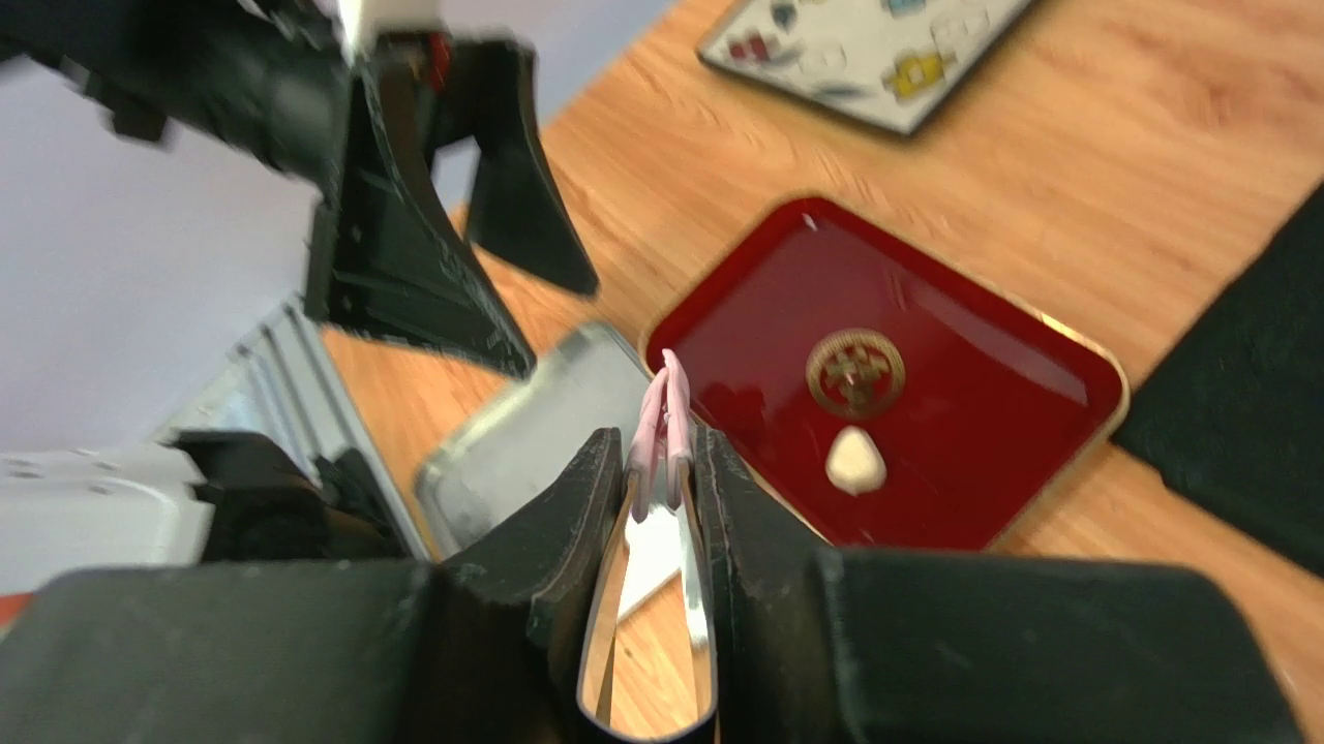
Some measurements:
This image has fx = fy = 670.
**Question:** Judging by the image, how wide do you think the gold emblem is?
**Answer:** 55 mm

**Question:** What's the depth to the red tray at 995,394?
**Answer:** 358 mm

